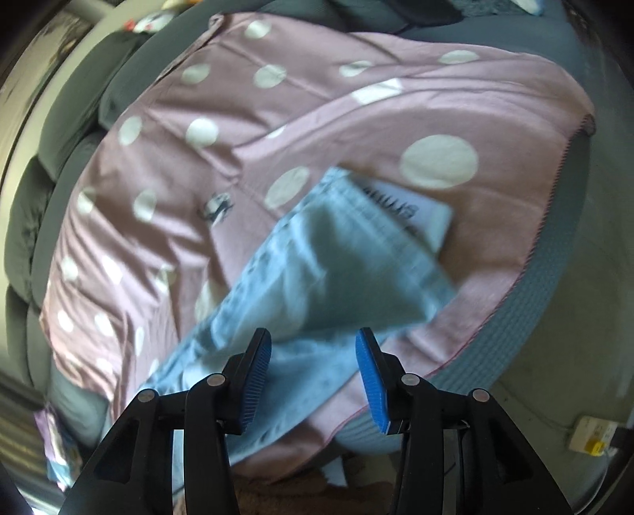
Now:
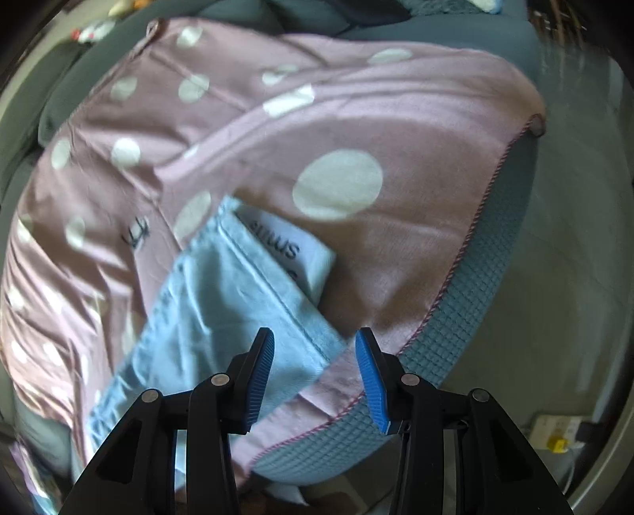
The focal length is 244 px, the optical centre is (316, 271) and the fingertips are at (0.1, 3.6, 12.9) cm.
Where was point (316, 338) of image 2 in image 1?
[431, 286]
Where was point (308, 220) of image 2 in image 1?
[420, 187]
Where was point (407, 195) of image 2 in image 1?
[499, 173]
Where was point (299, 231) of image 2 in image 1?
[415, 195]
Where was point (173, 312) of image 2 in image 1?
[274, 268]
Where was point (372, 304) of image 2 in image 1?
[479, 257]
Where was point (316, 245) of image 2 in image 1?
[435, 205]
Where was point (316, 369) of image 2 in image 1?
[429, 314]
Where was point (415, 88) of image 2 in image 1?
[491, 87]
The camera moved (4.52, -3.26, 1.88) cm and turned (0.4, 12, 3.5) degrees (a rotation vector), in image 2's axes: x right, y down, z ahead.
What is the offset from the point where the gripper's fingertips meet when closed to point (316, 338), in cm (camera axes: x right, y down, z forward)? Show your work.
Match in image 1: (431, 286)
Lens distortion: too large to triangulate
Estimated depth: about 13.5 cm
Right of the camera = (x - centre x) * depth / focal length = (316 - 316) * 13.5 / 244 = 0.0 cm
Down from the camera = (y - centre y) * depth / focal length = (338 - 271) * 13.5 / 244 = 3.7 cm
From the fingertips = (right, down, depth) - fingertips = (0.0, 3.7, 13.5) - (0.1, 3.6, 12.9) = (-0.1, 0.1, 0.6) cm
If I closed now, would that point be between the fingertips? maybe
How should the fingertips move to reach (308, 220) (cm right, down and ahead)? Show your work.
Match in image 1: (420, 187)
Lens distortion: too large to triangulate
Estimated depth: about 16.7 cm
Right of the camera = (x - centre x) * depth / focal length = (308 - 316) * 16.7 / 244 = -0.5 cm
Down from the camera = (y - centre y) * depth / focal length = (220 - 271) * 16.7 / 244 = -3.5 cm
From the fingertips = (right, down, depth) - fingertips = (-0.5, -3.5, 16.7) - (0.1, 3.6, 12.9) = (-0.6, -7.1, 3.8) cm
If I closed now, would that point be between the fingertips? no
